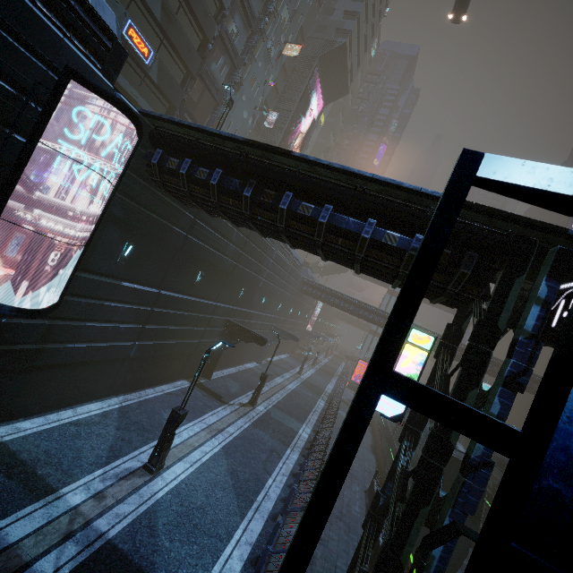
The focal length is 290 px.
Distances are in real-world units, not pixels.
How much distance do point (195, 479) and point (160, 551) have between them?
3.32 m

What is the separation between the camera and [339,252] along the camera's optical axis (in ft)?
29.6

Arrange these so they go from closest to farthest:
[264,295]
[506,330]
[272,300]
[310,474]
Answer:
[506,330]
[310,474]
[264,295]
[272,300]

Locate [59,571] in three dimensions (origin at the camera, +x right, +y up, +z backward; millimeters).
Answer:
(-5406, -6792, -6824)

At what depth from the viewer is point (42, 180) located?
26.9 feet

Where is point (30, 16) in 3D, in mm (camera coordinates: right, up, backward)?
(-6001, 6338, -6727)

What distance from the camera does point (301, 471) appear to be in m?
13.1

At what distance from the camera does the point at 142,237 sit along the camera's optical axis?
40.7 feet

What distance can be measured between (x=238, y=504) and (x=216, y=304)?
1198 centimetres

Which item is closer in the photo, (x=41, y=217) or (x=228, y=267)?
(x=41, y=217)

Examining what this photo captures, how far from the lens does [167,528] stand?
9.06 m

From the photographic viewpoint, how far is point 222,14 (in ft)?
79.4

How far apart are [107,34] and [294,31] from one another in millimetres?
38117

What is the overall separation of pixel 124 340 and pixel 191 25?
75.6 feet

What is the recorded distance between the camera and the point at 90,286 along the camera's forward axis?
10859 millimetres

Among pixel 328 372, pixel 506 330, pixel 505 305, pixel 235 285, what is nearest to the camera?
pixel 505 305

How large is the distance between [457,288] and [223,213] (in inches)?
316

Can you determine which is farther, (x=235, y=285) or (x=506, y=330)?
(x=235, y=285)

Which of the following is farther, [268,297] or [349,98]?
[349,98]

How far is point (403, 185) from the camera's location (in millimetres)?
7367

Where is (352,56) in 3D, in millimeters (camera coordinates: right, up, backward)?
(10322, 36020, -44938)

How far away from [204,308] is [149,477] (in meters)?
10.0

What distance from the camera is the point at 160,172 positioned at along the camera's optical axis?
10.7 metres
